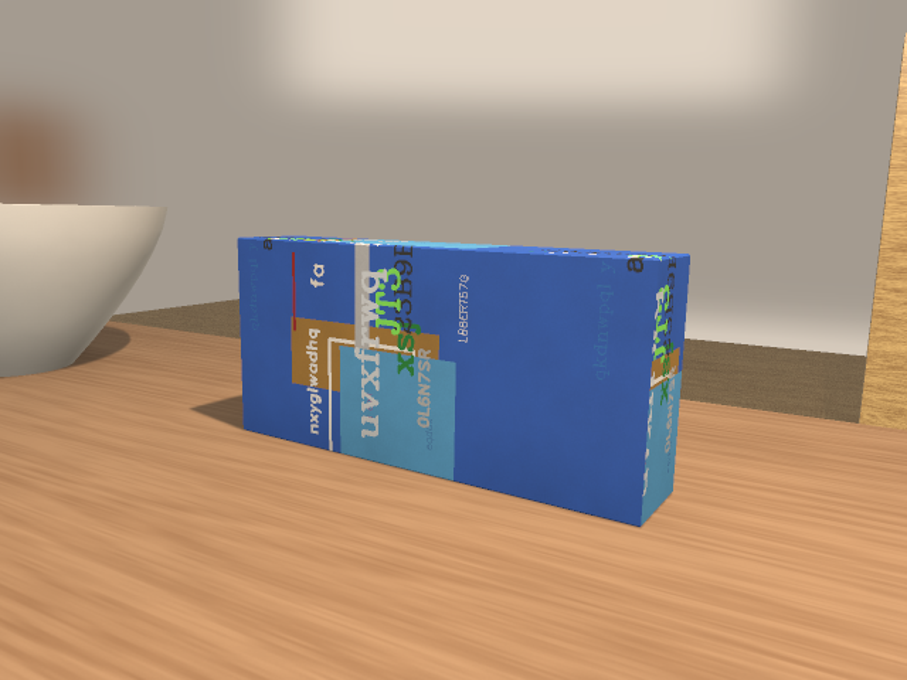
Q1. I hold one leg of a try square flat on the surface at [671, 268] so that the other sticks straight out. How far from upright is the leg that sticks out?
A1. ~90 deg

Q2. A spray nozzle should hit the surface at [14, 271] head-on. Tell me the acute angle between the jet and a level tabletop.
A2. ~29 deg

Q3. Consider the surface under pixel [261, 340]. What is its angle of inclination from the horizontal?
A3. ~90 deg

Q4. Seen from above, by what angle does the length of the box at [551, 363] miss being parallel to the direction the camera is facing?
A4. ~58 deg

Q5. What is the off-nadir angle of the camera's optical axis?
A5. ~80 deg

